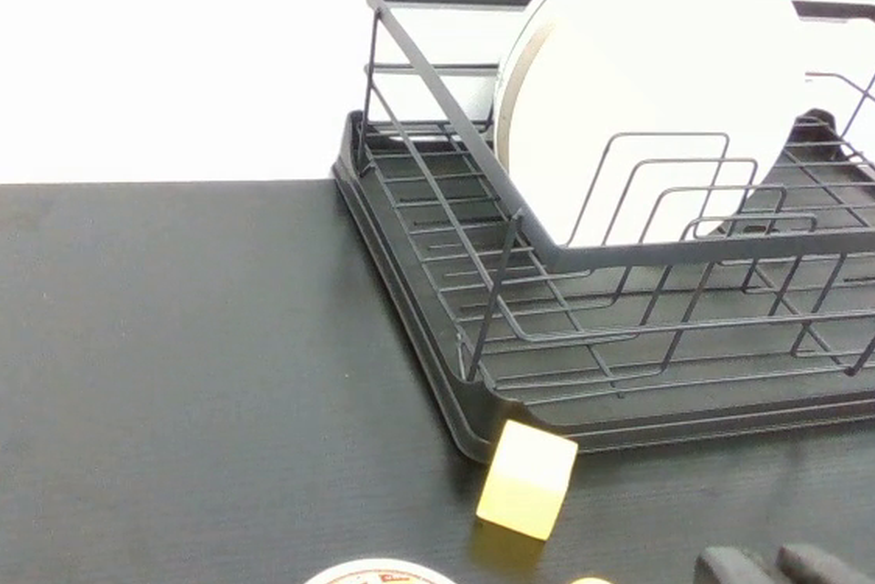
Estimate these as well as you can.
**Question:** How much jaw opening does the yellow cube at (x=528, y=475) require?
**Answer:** 0.036 meters

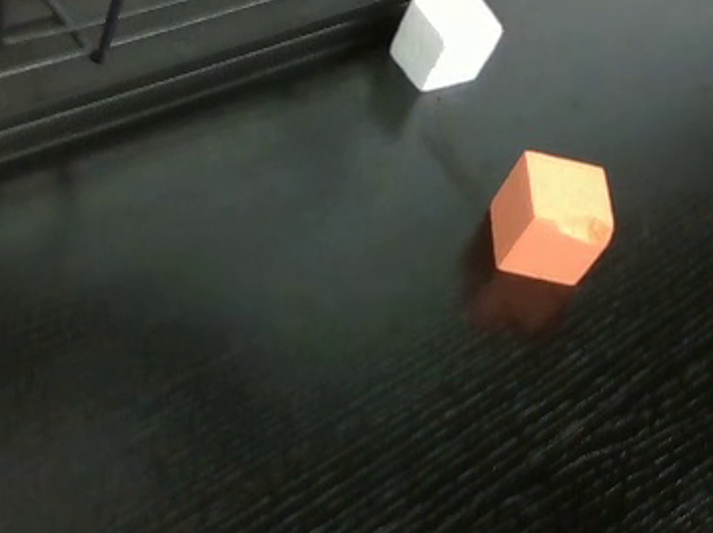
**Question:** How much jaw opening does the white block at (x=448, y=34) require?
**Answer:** 0.048 meters

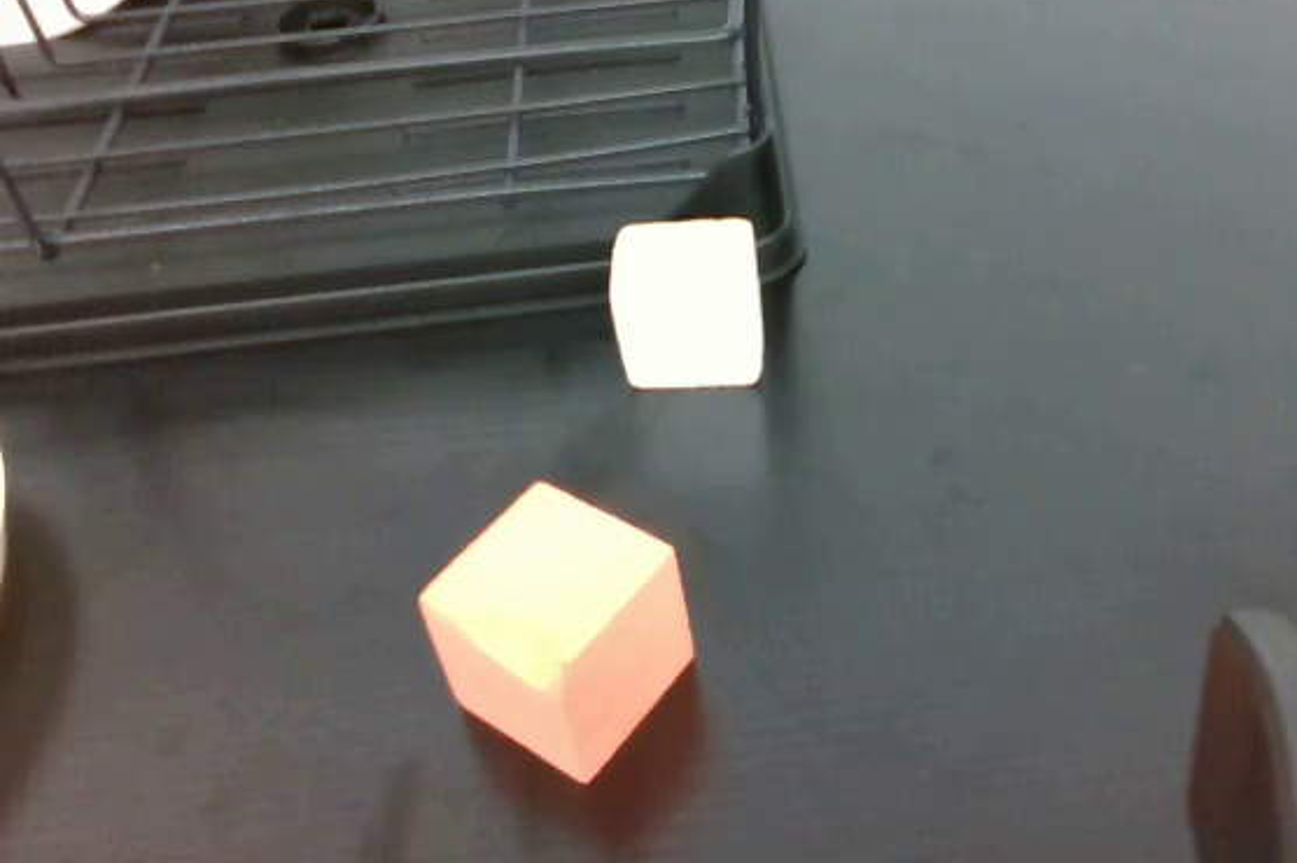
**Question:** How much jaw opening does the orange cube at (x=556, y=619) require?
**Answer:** 0.051 meters

